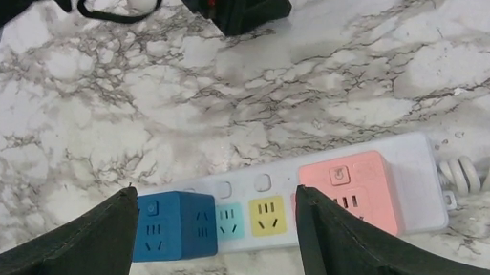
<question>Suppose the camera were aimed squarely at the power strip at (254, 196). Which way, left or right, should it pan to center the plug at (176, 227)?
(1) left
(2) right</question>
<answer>(1) left</answer>
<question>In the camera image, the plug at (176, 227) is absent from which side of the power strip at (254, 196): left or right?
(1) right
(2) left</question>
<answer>(1) right</answer>
